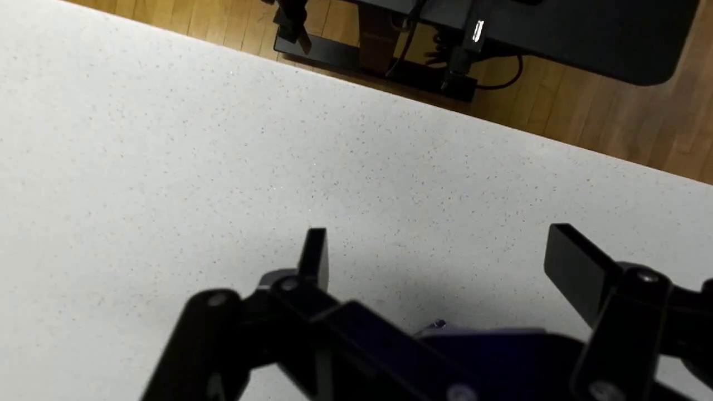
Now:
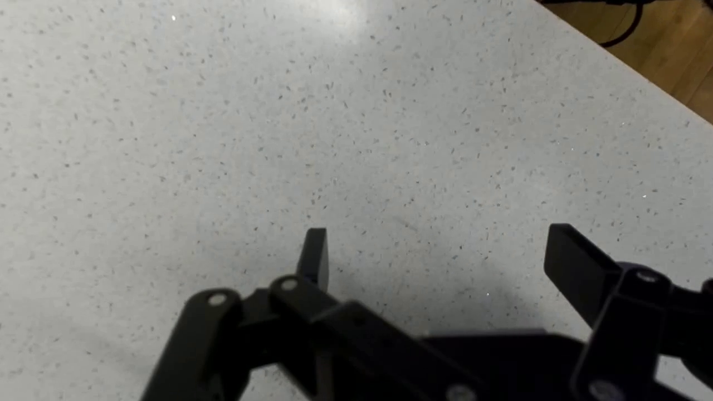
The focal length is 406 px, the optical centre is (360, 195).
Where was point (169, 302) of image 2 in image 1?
hidden
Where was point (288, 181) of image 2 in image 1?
[328, 239]
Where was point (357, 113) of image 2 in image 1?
[355, 193]
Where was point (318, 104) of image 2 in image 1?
[333, 194]
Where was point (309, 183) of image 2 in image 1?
[340, 237]
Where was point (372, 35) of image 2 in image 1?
[351, 151]
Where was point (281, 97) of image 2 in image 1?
[312, 196]
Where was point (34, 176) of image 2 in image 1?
[200, 272]
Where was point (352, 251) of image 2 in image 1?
[373, 267]
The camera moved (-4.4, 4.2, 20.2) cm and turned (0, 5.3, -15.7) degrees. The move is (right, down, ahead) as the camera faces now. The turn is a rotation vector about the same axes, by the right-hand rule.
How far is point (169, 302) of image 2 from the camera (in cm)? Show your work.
In image 1: hidden, so can't triangulate
Estimated depth ≈ 26.3 cm
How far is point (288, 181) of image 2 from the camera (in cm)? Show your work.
In image 1: (328, 239)
Lens distortion: small
With the camera's turn undone = (328, 239) rotated by (0, -5.3, 15.7) degrees = (279, 224)
Shift in y = 224 − 181 = 43 px
Pixels from centre = 224 − 195 = 29 px
Depth = (focal length × move down − pixels from centre × move ahead) ÷ shift = (406 × 4.2 − 29 × 20.2) ÷ 43 = (1705.2 − 585.8) ÷ 43 = 1119.4 ÷ 43 = 26.0 cm
